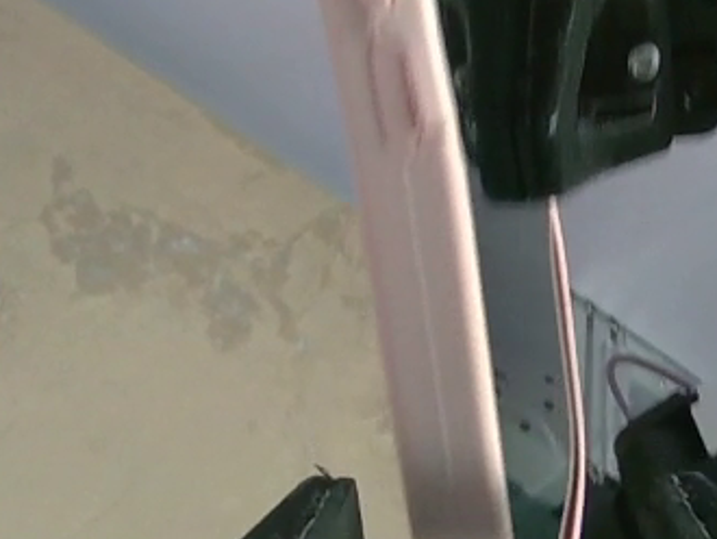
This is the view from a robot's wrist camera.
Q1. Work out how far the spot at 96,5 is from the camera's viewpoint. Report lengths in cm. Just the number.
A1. 76.7

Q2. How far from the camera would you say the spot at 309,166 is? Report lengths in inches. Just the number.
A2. 31.4

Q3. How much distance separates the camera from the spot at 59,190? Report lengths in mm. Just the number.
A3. 571

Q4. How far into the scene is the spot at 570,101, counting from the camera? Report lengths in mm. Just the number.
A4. 143

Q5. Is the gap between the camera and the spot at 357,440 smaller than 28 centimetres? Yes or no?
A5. no

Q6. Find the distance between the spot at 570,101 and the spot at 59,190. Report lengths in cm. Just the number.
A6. 48.3

